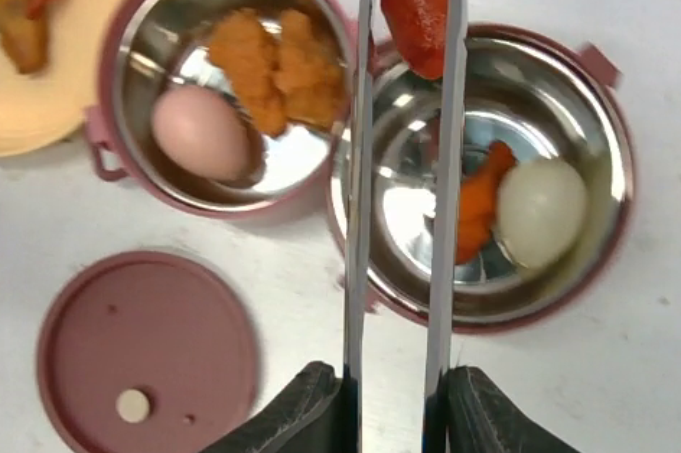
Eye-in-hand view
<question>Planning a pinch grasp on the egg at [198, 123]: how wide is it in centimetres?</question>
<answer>6.4 cm</answer>
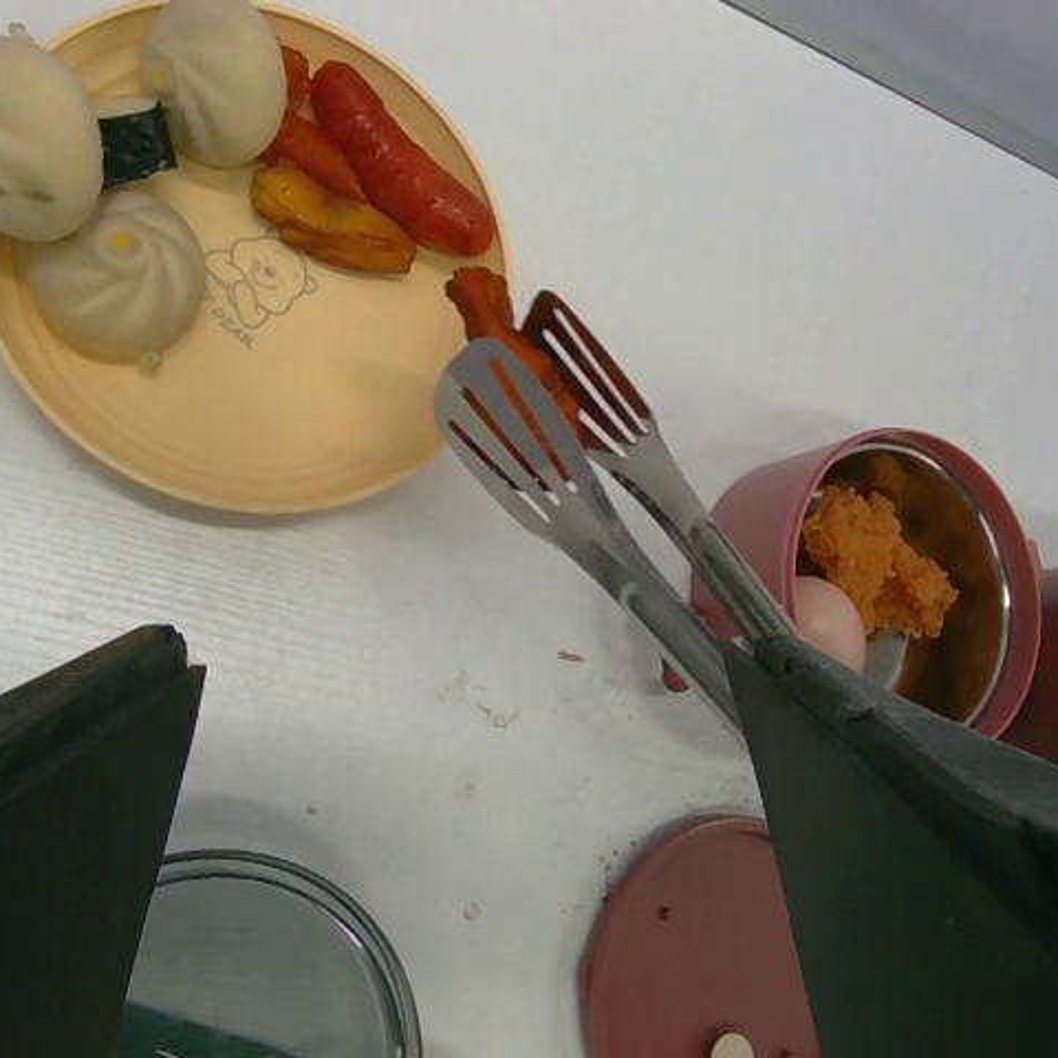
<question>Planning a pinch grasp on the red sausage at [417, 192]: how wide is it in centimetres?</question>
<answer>2.8 cm</answer>
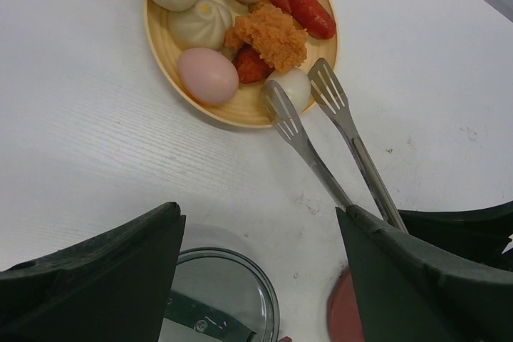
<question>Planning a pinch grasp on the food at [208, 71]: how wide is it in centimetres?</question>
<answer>5.8 cm</answer>
